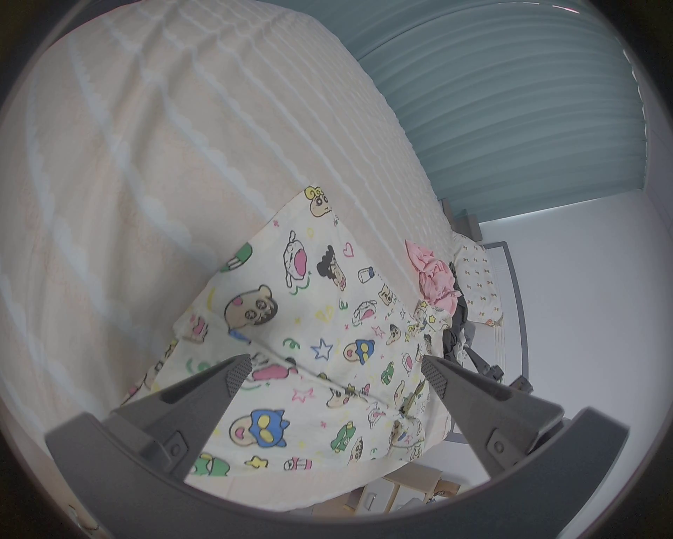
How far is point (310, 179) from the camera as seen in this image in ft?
0.778

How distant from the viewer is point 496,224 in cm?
134.5

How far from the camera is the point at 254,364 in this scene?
121mm

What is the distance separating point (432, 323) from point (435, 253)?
0.397 metres

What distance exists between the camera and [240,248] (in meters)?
0.155

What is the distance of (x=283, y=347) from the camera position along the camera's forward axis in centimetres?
16.3

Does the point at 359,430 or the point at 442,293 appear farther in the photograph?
the point at 442,293

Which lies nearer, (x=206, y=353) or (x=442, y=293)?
(x=206, y=353)

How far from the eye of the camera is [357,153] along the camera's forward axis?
0.357 meters

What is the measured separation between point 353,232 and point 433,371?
24.1cm

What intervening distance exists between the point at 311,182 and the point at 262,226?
107 millimetres

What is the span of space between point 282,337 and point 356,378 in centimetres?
13.6

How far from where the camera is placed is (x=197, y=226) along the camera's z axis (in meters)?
0.129

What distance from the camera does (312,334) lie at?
0.192 m

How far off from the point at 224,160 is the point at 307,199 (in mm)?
104

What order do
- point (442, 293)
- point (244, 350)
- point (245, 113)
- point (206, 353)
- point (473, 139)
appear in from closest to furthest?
point (206, 353) < point (244, 350) < point (245, 113) < point (442, 293) < point (473, 139)

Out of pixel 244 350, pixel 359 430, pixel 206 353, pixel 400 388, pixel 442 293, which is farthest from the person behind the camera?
pixel 442 293

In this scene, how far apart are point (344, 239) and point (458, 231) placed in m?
1.652

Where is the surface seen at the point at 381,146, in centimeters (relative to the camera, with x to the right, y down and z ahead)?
(14.2, -38.1, 48.8)

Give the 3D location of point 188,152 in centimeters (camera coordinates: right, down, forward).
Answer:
(-13.8, -11.0, 12.1)

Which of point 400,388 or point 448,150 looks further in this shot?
point 448,150

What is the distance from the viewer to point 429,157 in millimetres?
1147

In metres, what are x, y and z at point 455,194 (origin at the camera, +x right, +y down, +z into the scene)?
(1.085, -0.677, 1.392)
